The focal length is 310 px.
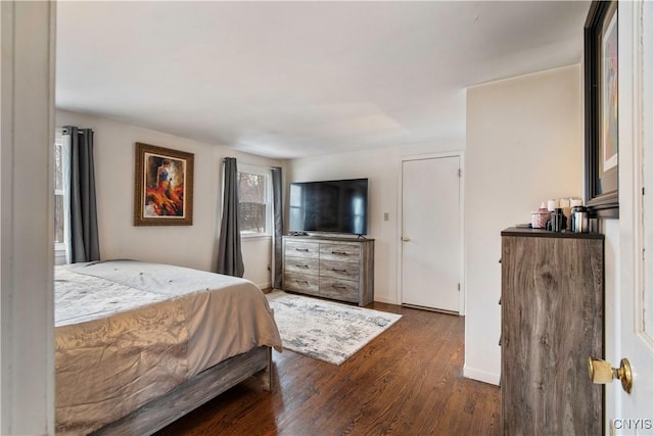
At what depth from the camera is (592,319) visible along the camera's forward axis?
50.6 inches

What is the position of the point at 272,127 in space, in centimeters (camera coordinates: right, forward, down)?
(-59, 331, -98)

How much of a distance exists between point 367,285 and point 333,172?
178 centimetres

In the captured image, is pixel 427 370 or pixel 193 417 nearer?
pixel 193 417

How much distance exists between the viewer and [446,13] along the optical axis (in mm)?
1439

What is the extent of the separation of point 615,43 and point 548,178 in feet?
3.71

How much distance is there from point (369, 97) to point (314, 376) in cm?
220

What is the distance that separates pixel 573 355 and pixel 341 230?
324 cm

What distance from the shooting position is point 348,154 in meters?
4.58

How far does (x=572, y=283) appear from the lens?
4.33 ft

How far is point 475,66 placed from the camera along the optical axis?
1.95m

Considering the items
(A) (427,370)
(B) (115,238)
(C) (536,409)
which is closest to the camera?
(C) (536,409)

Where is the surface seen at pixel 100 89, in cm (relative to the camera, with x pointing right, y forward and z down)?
(-171, 231, -97)

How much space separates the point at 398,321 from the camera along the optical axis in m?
3.47

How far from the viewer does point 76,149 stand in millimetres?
2791

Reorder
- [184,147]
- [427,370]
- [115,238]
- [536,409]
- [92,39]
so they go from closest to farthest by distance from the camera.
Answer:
[536,409] → [92,39] → [427,370] → [115,238] → [184,147]

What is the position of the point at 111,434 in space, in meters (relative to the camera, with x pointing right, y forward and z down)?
(-0.95, 1.35, 0.96)

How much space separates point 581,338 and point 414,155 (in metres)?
3.05

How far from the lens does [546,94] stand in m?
2.01

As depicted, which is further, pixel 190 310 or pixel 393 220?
pixel 393 220

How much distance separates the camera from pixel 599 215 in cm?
123

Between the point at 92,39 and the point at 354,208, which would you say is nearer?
the point at 92,39

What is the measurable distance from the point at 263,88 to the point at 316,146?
6.49 ft
